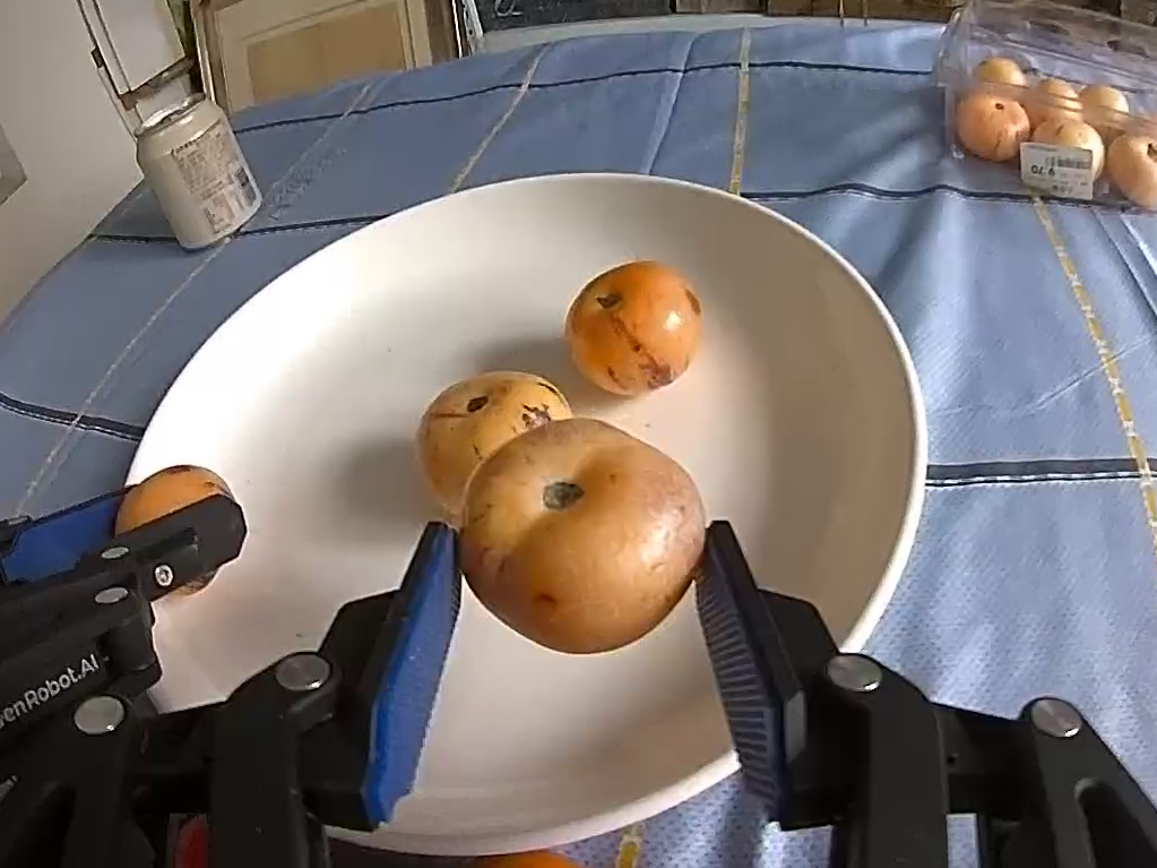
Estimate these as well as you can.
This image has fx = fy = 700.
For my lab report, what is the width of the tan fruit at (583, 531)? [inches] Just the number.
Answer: 1.6
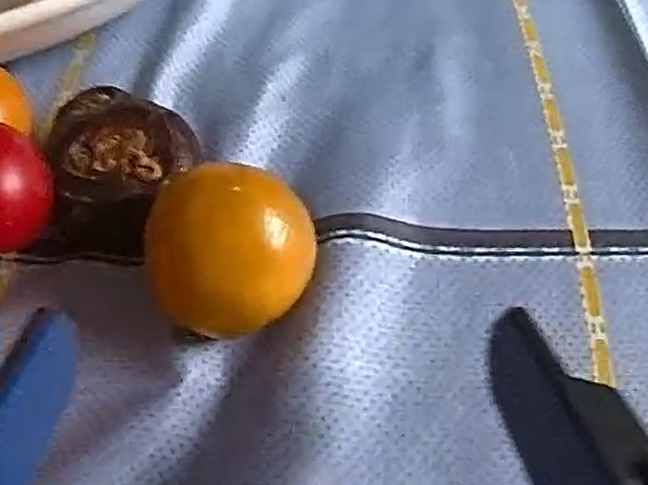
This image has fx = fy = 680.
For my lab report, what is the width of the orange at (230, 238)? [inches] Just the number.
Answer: 1.4
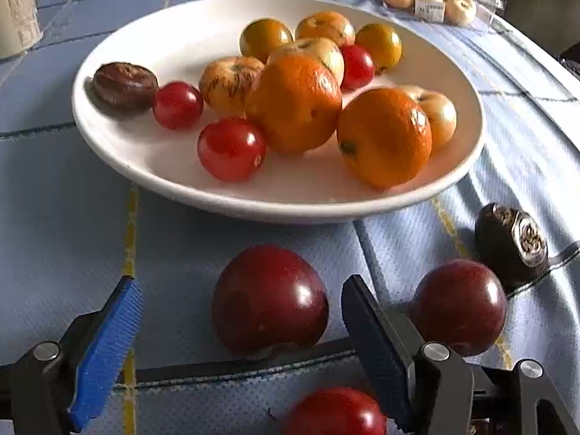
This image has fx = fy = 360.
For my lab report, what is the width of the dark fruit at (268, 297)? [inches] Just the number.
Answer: 1.5
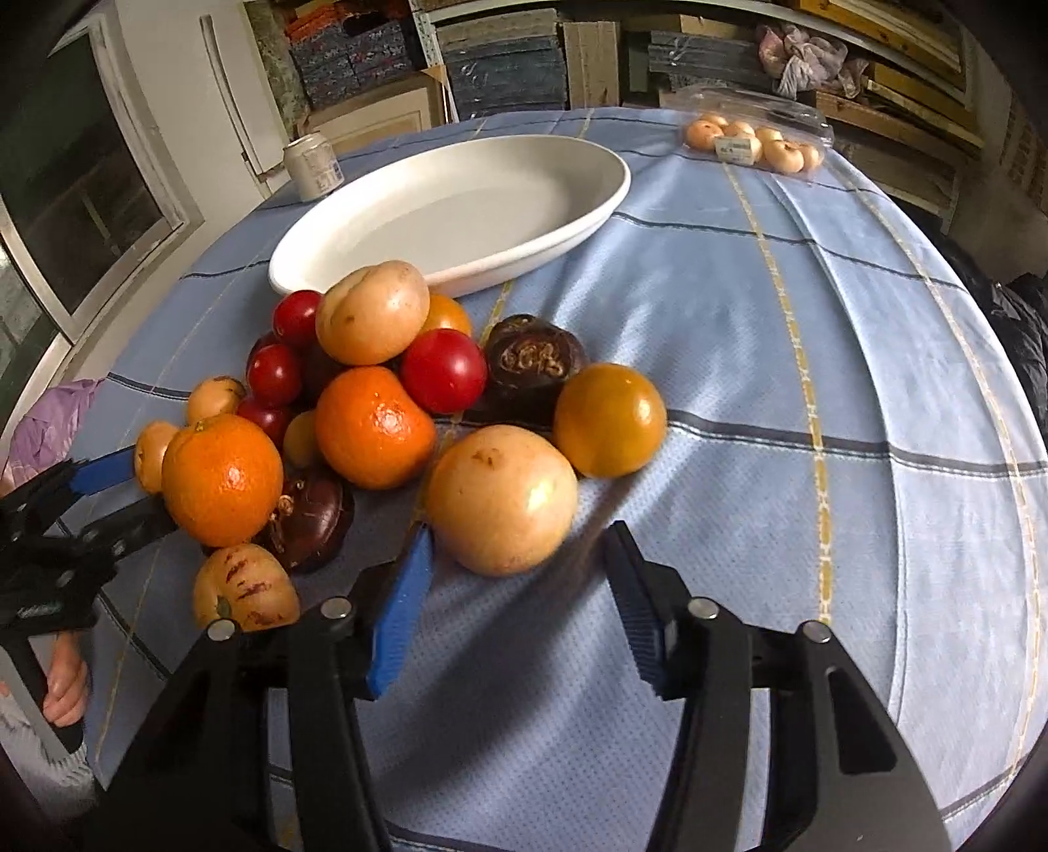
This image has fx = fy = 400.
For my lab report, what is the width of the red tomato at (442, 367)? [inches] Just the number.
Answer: 1.2
